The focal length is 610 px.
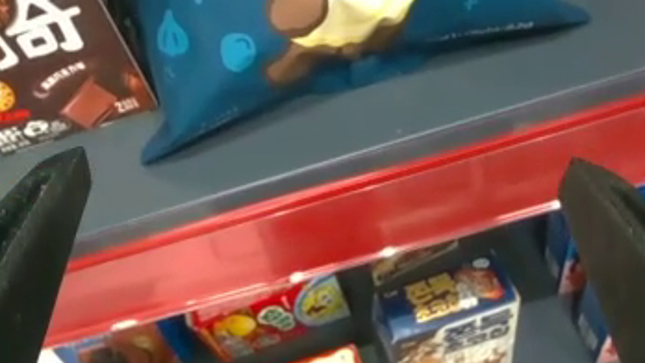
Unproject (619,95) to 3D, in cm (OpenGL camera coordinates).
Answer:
(11.8, 3.4, -25.4)

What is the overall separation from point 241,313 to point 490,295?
23.8 centimetres

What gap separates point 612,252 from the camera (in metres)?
0.11

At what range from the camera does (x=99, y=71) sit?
0.27 metres

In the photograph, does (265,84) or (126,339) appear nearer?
(265,84)

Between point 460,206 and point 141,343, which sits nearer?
point 460,206

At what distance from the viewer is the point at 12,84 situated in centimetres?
26.5

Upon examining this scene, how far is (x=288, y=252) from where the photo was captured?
263mm

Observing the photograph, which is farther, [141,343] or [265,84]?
[141,343]

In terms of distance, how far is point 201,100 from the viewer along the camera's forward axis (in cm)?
24.6

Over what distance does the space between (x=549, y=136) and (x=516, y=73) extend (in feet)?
0.10

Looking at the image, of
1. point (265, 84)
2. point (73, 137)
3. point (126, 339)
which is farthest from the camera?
point (126, 339)

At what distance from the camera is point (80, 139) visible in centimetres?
29.3

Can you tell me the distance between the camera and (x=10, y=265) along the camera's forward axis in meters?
0.09

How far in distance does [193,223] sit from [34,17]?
107mm

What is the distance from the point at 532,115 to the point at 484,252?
262 millimetres

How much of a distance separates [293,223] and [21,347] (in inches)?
6.69

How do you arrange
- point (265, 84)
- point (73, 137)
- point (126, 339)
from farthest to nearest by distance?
point (126, 339) > point (73, 137) > point (265, 84)

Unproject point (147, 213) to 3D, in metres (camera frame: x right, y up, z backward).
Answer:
(-0.075, -0.014, -0.259)

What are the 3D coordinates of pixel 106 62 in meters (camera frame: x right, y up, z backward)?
(-0.096, 0.053, -0.269)

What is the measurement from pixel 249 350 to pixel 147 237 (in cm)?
39.6

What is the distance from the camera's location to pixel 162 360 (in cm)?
61.8

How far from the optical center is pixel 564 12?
26.6 cm
